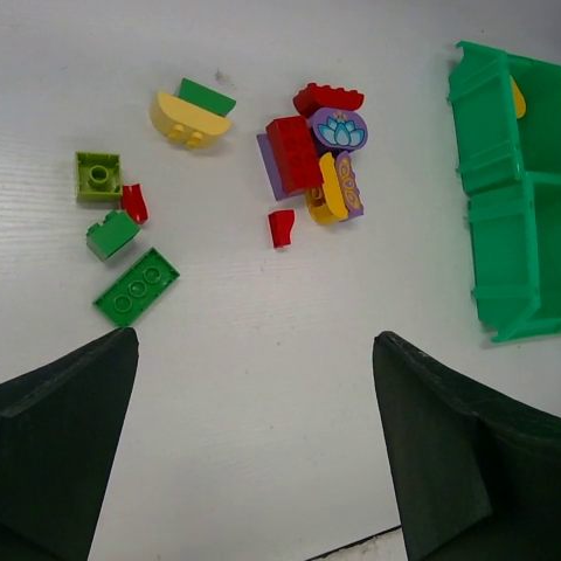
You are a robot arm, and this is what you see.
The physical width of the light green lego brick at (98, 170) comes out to 1.2 in.
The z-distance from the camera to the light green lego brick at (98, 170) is 13.2 in.
